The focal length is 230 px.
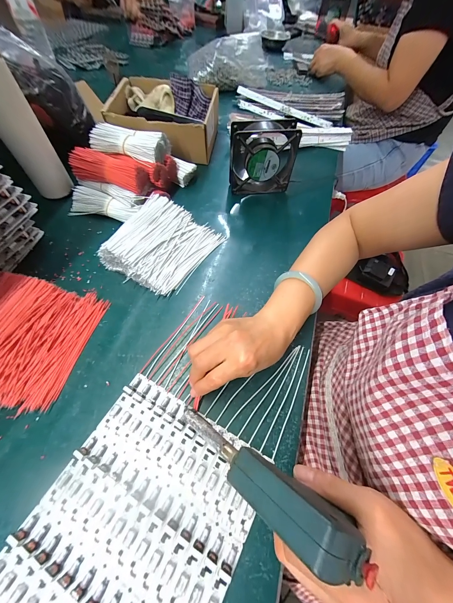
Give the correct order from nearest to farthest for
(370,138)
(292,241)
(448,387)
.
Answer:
(448,387)
(292,241)
(370,138)

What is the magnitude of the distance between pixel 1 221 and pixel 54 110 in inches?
11.36

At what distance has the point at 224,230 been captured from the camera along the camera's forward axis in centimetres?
42.6

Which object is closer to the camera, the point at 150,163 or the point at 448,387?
the point at 448,387

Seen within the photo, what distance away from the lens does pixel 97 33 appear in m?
1.30

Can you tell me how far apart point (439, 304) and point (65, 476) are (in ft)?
1.22

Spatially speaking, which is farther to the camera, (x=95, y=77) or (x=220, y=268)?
(x=95, y=77)

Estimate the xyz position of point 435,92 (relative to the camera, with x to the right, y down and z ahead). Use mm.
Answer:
(606, -607, 668)

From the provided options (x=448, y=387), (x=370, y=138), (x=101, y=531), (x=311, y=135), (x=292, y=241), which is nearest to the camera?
(x=448, y=387)

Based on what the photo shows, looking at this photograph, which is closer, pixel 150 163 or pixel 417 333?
pixel 417 333

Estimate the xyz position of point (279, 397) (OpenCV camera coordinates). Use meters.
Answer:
(0.067, 0.121, 0.288)

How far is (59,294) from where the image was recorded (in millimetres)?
328

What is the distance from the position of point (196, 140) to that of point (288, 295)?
40.6 centimetres

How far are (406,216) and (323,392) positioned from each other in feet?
0.82

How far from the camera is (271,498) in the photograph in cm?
15.0

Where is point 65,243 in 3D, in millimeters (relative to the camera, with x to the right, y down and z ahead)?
(-287, -103, 410)

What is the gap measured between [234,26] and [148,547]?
1.72 metres

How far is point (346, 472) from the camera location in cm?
27.5

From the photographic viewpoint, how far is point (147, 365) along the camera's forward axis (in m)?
0.31

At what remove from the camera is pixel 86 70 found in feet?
2.68

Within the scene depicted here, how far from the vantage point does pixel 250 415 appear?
0.28 metres

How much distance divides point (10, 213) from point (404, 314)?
1.667 ft

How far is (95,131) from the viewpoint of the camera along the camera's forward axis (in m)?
0.45
